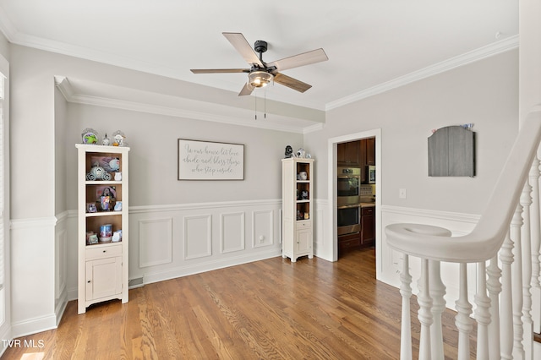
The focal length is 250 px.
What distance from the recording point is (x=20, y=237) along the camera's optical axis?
2.18 metres

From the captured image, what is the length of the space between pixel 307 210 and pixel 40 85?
3.75 metres

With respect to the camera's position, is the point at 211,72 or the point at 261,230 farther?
the point at 261,230

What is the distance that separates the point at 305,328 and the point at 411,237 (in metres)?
2.05

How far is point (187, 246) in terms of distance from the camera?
3555 millimetres

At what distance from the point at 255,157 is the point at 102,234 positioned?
237cm

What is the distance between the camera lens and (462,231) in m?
2.60

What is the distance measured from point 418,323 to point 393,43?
2.60 meters

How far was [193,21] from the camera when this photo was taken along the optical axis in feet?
6.57

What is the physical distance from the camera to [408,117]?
3051 mm

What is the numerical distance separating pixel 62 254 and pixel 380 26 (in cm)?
377

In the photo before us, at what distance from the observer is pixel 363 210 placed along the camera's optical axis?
4887 mm

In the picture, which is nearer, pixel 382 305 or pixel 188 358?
pixel 188 358

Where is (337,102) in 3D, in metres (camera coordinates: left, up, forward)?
(-1.06, 1.22, 3.94)

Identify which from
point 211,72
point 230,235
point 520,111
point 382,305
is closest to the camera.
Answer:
point 520,111

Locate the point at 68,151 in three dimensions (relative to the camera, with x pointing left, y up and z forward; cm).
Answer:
(224, 32, 278)

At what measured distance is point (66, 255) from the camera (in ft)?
9.05

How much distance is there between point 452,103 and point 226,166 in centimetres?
296

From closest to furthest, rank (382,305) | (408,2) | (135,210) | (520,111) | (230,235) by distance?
(520,111) < (408,2) < (382,305) < (135,210) < (230,235)

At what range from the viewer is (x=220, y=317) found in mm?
2486

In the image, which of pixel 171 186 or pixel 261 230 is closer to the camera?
pixel 171 186

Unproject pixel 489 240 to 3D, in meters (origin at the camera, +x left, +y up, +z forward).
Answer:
(-0.54, -0.15, 0.61)

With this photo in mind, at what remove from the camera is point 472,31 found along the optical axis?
2.14 meters
